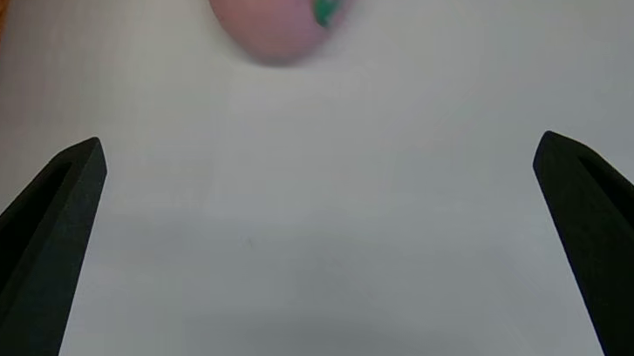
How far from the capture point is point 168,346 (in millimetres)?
282

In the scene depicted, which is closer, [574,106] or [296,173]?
[296,173]

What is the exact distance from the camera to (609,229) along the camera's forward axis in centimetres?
10.6

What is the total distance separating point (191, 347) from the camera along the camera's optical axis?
28.5cm

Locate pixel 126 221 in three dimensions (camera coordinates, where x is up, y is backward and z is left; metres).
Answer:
(-0.023, -0.281, 0.098)

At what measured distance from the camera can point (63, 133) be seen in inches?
10.77

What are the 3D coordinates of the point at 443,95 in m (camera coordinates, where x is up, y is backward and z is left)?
(0.048, -0.342, -0.072)

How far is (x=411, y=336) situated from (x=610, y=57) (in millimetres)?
218

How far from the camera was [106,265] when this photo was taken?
0.276m

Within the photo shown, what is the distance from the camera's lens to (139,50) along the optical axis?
0.290 m

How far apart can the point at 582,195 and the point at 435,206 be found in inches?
8.69

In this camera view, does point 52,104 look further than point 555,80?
No

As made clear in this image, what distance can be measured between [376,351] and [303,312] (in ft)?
0.156

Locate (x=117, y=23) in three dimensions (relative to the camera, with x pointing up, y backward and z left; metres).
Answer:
(0.083, -0.288, 0.106)

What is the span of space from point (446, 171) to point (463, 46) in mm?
75

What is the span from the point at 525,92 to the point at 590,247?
0.265 meters

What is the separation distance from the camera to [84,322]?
0.269m

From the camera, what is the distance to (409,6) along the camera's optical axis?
340 mm

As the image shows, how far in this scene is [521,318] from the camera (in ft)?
1.132

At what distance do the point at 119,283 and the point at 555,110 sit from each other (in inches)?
10.91

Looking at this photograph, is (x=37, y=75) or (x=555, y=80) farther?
(x=555, y=80)
